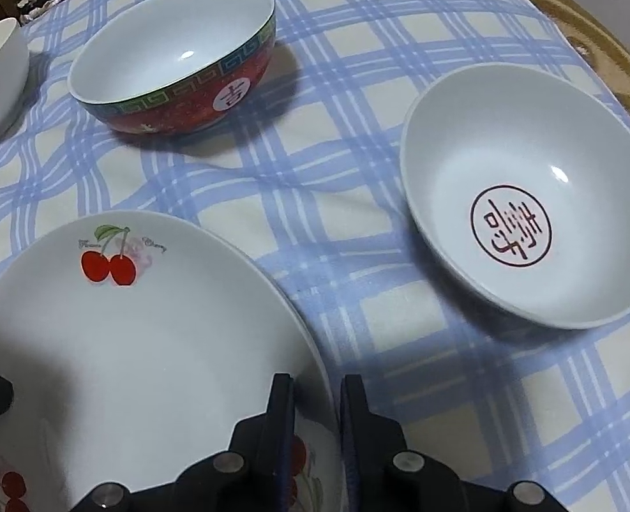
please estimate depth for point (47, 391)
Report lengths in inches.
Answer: 6 inches from the camera.
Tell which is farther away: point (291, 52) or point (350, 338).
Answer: Point (291, 52) is more distant.
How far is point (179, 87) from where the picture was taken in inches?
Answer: Close to 6 inches.
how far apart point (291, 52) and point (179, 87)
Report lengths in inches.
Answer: roughly 4 inches
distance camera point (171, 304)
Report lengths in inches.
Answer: 6 inches, roughly.
